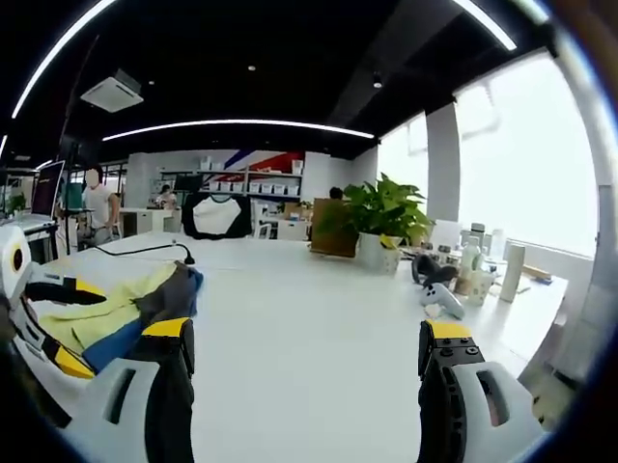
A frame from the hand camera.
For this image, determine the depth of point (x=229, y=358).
21.8 cm

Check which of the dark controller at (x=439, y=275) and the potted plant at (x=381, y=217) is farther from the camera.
the potted plant

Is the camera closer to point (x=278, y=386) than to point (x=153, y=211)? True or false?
true

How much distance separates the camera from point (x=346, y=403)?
15.9 cm

